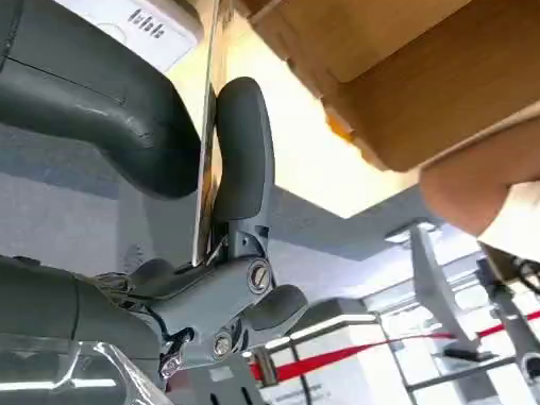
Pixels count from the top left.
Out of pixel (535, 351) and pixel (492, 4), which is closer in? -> Pixel (492, 4).
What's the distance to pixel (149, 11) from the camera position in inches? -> Approximately 8.9 in.
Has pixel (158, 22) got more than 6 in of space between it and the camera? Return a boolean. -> True
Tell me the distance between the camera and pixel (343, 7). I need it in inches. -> Approximately 8.8 in.
